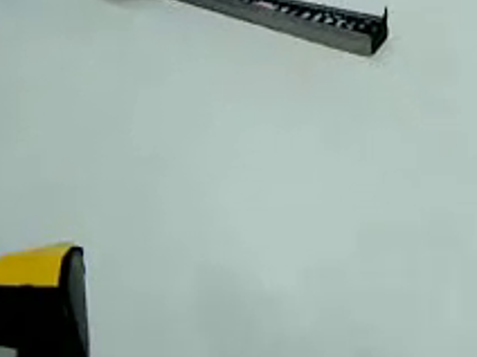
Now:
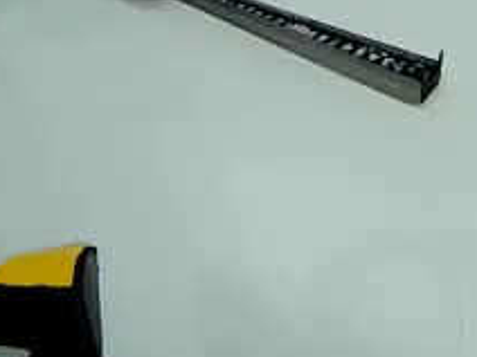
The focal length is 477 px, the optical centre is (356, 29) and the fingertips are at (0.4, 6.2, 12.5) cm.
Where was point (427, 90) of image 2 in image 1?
[378, 45]
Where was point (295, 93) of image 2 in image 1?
[269, 69]
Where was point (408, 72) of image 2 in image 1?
[359, 29]
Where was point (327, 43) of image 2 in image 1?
[288, 14]
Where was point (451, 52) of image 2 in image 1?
[400, 13]
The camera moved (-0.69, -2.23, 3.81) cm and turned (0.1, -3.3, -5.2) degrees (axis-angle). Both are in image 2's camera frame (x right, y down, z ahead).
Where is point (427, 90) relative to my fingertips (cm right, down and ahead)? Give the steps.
In image 1: (378, 45)
Lens distortion: small
Corrected for the turn = (378, 45) rotated by (-0.1, 3.3, 5.2) degrees = (404, 49)
Disparity in y = 49 − 90 = -41 px
Pixels from centre = 49 − 29 = 20 px
Depth = (focal length × move down − pixels from centre × move ahead) / disparity = (477 × (-2.23) − 20 × 3.81) / (-41) = (-1063.71 − 76.2) / (-41) = -1139.91 / (-41) = 27.8 cm
Right of the camera ≈ 4.2 cm
Down from the camera ≈ 3.7 cm
From the fingertips = (right, down, depth) − fingertips = (4.2, 3.7, 27.8) − (0.4, 6.2, 12.5) = (3.8, -2.5, 15.3) cm
Between the fingers? no
